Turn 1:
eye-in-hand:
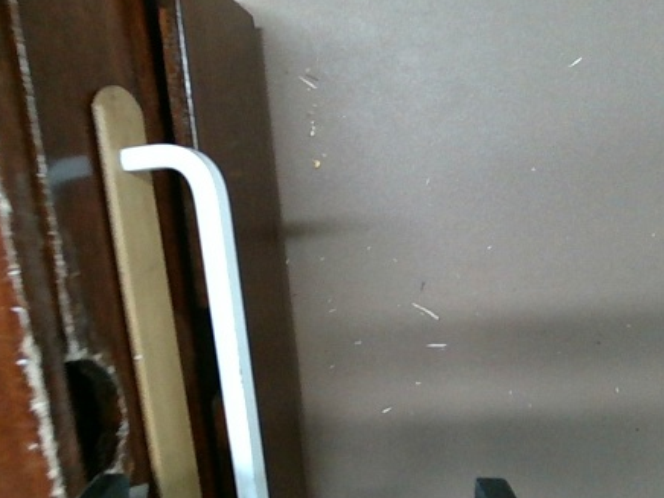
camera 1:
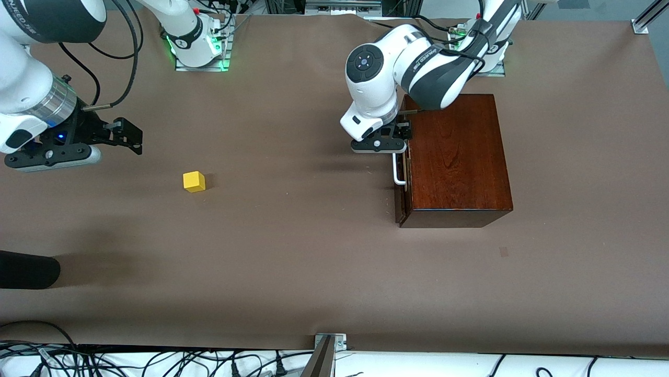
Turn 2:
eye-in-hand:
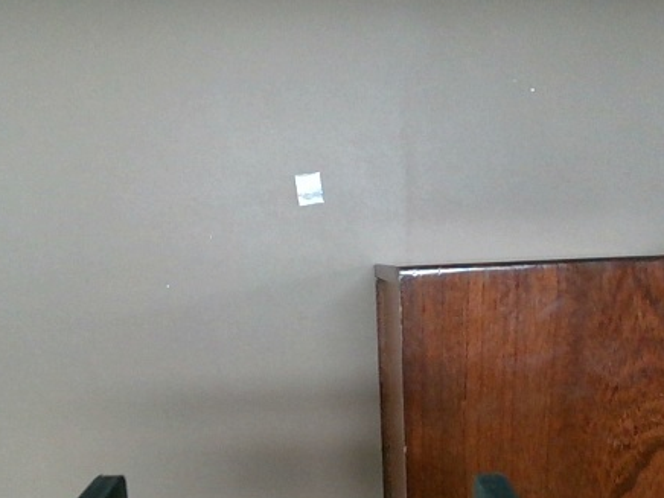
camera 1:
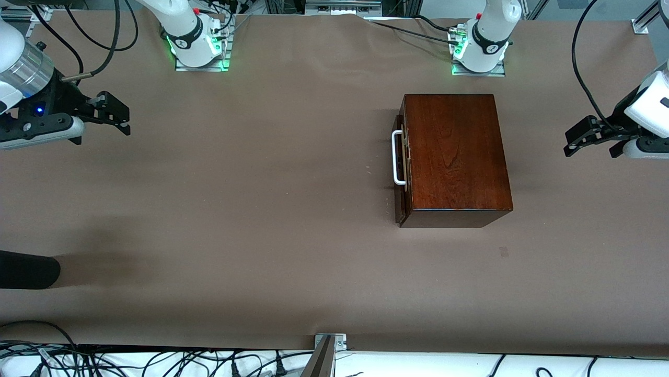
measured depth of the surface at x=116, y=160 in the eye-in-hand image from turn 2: 569 mm
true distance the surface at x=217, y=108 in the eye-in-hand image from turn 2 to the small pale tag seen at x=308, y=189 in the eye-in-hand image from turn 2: 116 mm
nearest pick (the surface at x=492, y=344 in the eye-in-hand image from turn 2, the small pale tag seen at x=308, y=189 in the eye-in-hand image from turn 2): the surface at x=492, y=344 in the eye-in-hand image from turn 2
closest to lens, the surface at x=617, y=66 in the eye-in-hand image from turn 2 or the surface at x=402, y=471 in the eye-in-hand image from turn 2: the surface at x=402, y=471 in the eye-in-hand image from turn 2
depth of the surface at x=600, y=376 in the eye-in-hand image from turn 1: 325 mm
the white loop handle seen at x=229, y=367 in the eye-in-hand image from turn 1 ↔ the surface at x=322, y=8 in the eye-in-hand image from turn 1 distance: 220 mm
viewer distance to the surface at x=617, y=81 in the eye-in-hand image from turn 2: 577 mm
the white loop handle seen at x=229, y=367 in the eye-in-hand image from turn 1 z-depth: 196 mm
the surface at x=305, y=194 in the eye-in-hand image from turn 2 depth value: 571 mm
